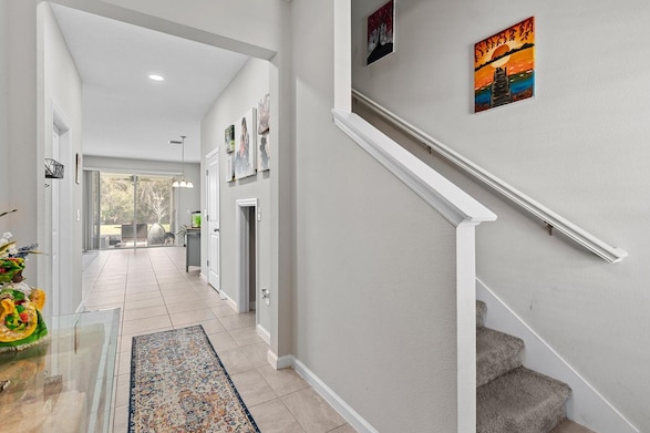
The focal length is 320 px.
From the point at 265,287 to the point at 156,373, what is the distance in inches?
42.1

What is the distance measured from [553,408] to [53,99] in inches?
170

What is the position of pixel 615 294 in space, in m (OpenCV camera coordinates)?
(1.63, 0.43, 1.72)

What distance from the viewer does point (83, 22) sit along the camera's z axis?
3002mm

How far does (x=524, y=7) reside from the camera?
2.08m

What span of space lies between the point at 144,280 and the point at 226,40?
491 centimetres

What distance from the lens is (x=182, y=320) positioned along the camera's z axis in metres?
3.70

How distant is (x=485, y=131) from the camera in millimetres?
2309

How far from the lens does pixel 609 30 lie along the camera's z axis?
1719mm

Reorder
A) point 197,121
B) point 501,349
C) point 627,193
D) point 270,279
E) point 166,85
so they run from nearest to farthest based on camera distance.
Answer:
1. point 627,193
2. point 501,349
3. point 270,279
4. point 166,85
5. point 197,121

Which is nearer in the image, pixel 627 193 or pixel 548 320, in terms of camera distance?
pixel 627 193

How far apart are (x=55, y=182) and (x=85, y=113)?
3303 mm

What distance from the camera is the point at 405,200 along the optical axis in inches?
57.7

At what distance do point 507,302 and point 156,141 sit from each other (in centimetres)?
820

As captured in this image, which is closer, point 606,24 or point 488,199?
point 606,24

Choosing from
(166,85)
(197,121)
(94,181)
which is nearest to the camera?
(166,85)

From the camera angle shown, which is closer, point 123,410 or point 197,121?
point 123,410

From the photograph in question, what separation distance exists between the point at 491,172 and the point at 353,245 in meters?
1.22

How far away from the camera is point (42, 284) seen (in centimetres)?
191

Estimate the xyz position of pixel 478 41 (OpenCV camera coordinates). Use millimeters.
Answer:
(1151, -1303, 2333)

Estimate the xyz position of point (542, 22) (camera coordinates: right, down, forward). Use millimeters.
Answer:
(1391, -1239, 1988)

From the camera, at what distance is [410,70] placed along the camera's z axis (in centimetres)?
290

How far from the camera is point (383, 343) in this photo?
1617 mm
